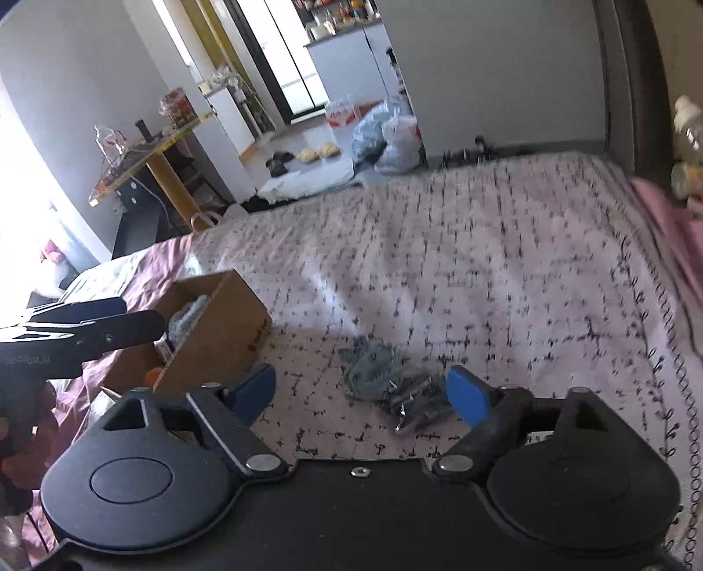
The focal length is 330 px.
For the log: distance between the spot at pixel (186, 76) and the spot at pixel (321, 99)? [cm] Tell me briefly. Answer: Between the spot at pixel (186, 76) and the spot at pixel (321, 99), the distance is 175.0 cm.
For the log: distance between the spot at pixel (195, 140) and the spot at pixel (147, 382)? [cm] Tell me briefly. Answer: Between the spot at pixel (195, 140) and the spot at pixel (147, 382), the distance is 164.6 cm.
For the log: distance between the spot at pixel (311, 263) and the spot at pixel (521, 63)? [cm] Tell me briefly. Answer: Between the spot at pixel (311, 263) and the spot at pixel (521, 63), the distance is 128.9 cm.
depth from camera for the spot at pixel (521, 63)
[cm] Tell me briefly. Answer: The range from the camera to the spot at pixel (521, 63) is 101.5 cm.
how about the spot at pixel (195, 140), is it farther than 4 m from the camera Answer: No.
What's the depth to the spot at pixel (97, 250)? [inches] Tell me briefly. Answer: The distance from the camera to the spot at pixel (97, 250) is 57.6 in.
